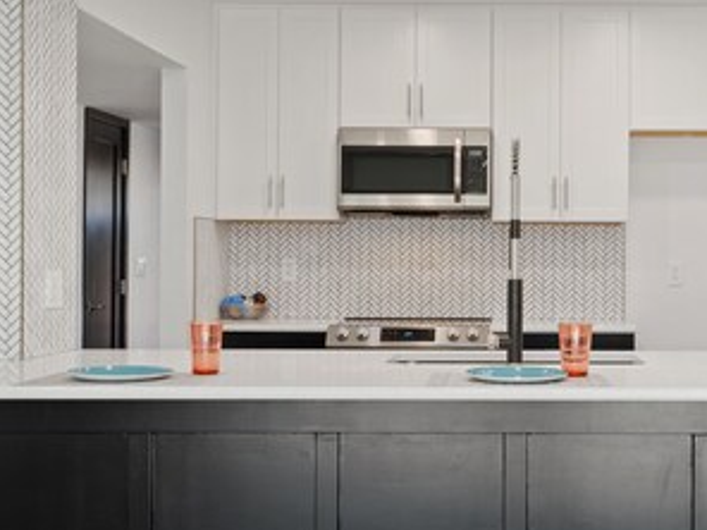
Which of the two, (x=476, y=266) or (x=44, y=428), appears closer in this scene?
(x=44, y=428)

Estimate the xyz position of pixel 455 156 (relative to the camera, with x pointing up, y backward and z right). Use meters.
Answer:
(0.51, -5.29, 0.48)

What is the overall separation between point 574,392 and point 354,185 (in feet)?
9.13

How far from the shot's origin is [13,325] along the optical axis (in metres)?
3.53

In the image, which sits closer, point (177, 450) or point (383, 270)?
point (177, 450)

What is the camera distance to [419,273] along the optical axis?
575 cm

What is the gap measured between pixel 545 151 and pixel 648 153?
2.06ft

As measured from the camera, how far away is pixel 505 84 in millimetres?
5377

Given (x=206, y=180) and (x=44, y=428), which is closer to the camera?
(x=44, y=428)

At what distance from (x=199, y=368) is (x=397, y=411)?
549mm

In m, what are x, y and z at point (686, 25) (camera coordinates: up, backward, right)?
(1.15, -5.25, 1.59)

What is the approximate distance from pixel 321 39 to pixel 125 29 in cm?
128

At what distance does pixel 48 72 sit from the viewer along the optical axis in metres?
3.66

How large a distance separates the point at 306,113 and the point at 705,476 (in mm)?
3144

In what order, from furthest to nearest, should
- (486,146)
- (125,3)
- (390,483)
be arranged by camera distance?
(486,146)
(125,3)
(390,483)

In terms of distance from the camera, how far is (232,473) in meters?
3.02

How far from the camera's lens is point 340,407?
2979mm

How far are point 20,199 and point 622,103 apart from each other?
294 cm

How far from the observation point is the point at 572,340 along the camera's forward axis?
296 cm

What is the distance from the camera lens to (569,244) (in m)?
5.65

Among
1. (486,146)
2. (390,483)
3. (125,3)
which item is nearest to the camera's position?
(390,483)

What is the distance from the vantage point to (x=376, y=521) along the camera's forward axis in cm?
297

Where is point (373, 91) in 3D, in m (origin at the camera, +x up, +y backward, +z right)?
(0.83, -5.46, 0.10)
